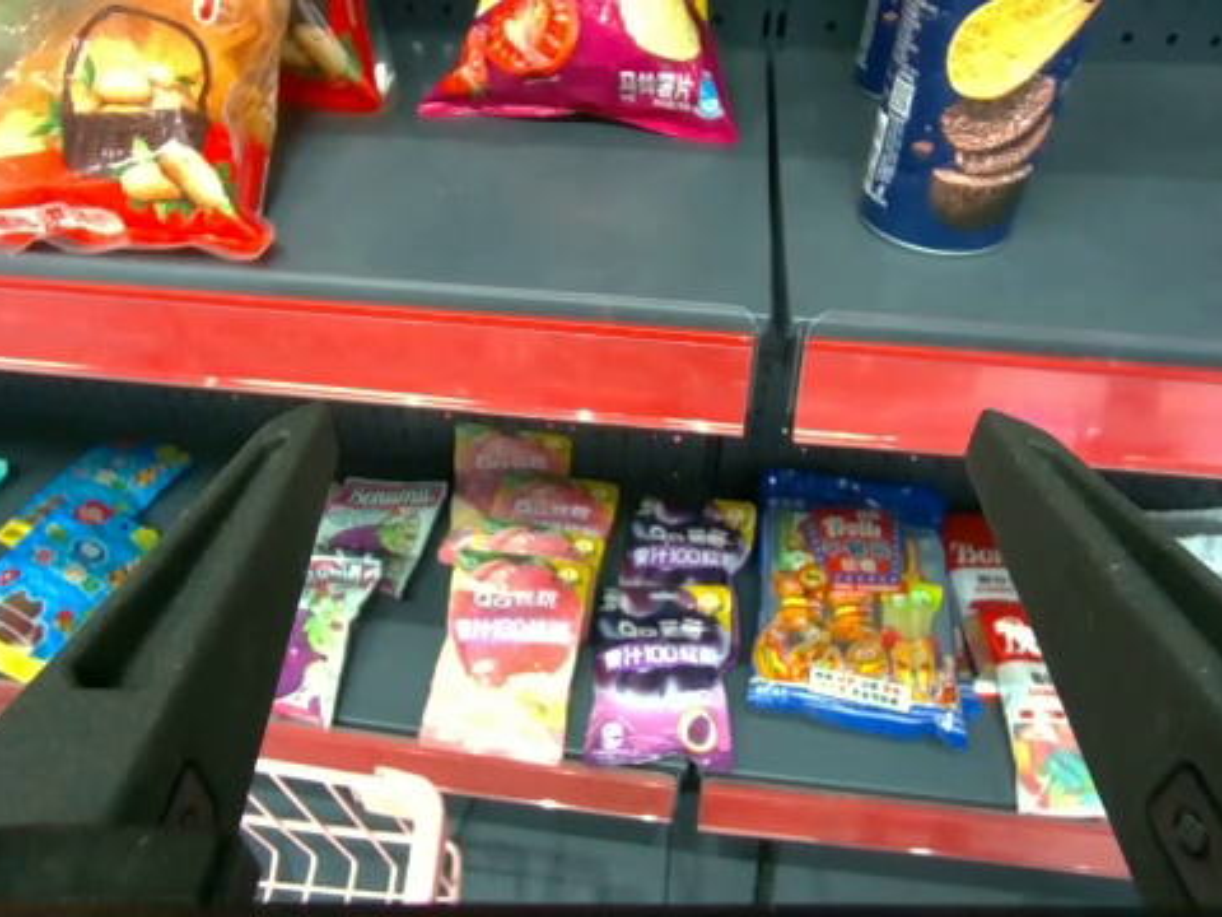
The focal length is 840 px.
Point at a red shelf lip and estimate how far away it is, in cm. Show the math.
Position in the image: (650, 378)
Edge pixels: (260, 391), (268, 297)
Size in the image = sqrt((268 - 260)^2 + (391 - 297)^2) = 94 px
Physical size ≈ 4.0 cm
Depth = focal length * physical size / size in the image = 840 * 4.0 / 94 = 35.7 cm
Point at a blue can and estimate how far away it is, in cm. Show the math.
Position in the image: (978, 90)
Edge pixels: (886, 97), (1047, 134)
Size in the image = sqrt((1047 - 886)^2 + (134 - 97)^2) = 165 px
Physical size ≈ 6.4 cm
Depth = focal length * physical size / size in the image = 840 * 6.4 / 165 = 32.6 cm
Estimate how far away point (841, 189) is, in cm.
40.7
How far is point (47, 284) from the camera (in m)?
0.37
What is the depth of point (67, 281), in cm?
36.6
